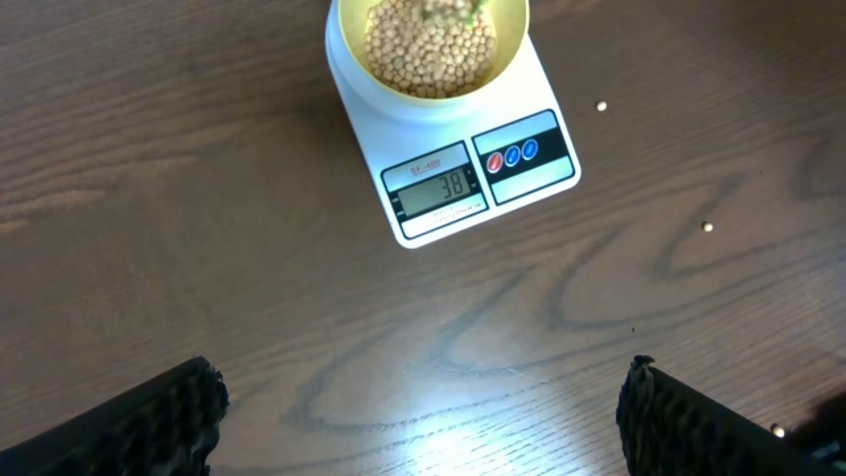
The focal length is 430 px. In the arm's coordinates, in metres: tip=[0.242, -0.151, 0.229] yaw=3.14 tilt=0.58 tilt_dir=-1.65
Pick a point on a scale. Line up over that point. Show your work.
Scale: at (468, 159)
Spot straight below the gripper: (409, 319)
Error right in the image ≈ 0.042 m
Error up in the image ≈ 0.119 m
Image right, in the arm's axes = (cos(yaw), sin(yaw)) = (cos(3.14), sin(3.14)) = (-1.000, 0.002)
Image up, in the arm's axes = (-sin(yaw), cos(yaw)) = (-0.002, -1.000)
Move = error right × image right + error up × image up = 0.042 × (-1.000, 0.002) + 0.119 × (-0.002, -1.000) = (-0.042, -0.119) m
New position = tip + move = (0.242, -0.151) + (-0.042, -0.119) = (0.200, -0.270) m
Distance to move = √((-0.042)² + (-0.119)²) = 0.126 m
Already lined up (within 0.02 m)? 0.126 ≥ 0.02, so no
